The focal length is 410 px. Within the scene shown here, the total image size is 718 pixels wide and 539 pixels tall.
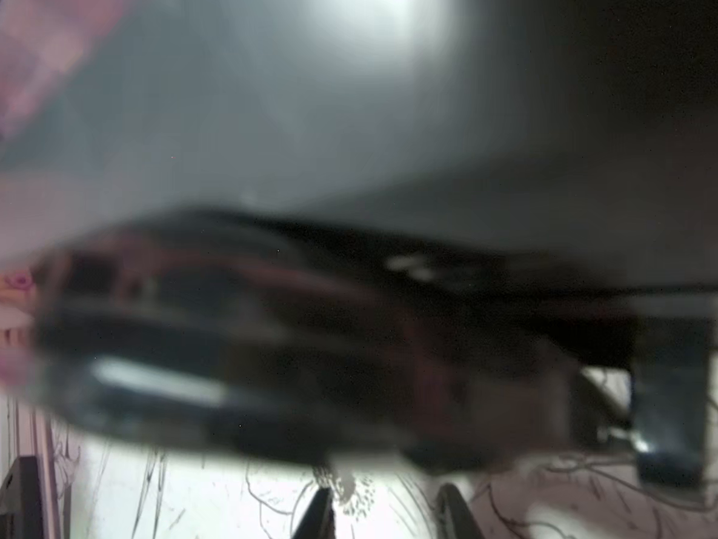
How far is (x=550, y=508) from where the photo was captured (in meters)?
0.090

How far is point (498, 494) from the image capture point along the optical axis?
0.098 m

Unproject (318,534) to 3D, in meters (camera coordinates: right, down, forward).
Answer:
(-0.008, 0.047, 0.077)

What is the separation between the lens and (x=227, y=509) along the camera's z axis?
0.161 m

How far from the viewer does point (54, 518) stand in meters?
0.263

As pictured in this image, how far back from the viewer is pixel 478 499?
0.101 meters

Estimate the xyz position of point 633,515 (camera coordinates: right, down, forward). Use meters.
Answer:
(0.057, 0.047, 0.080)

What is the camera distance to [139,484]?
208 mm

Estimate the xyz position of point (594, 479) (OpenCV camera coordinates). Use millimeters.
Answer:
(52, 43, 86)

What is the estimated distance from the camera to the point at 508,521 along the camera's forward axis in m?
0.095

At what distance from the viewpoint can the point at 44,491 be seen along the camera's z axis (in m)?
0.279

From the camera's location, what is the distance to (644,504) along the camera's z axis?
0.260ft
